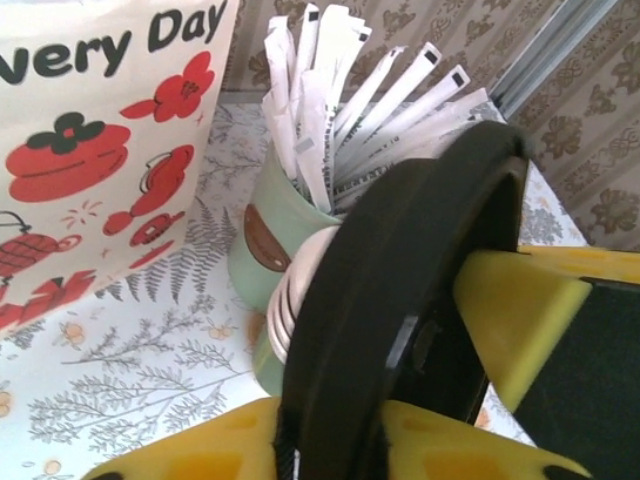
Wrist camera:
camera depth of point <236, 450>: 7 cm.
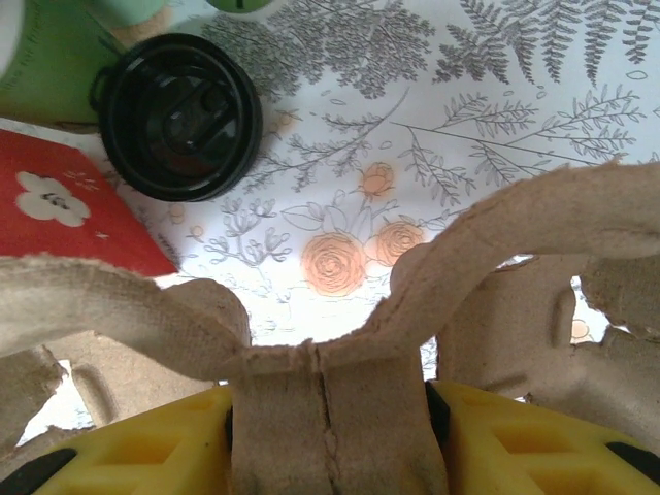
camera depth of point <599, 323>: 21 cm.
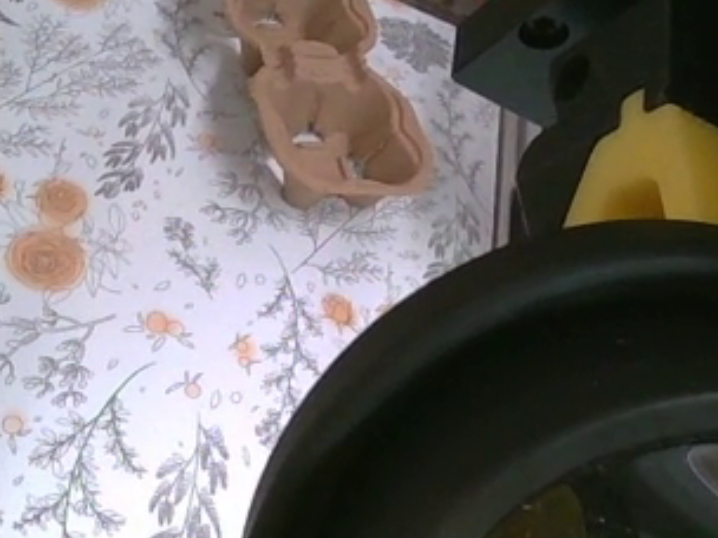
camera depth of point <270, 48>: 59 cm.
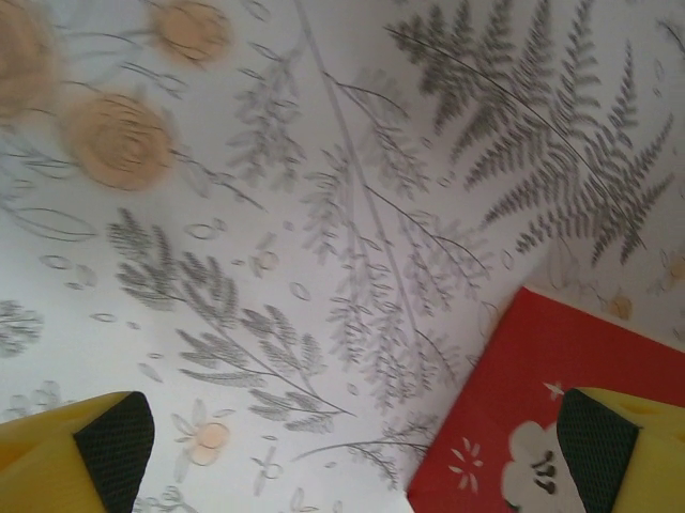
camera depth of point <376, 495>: 18 cm.
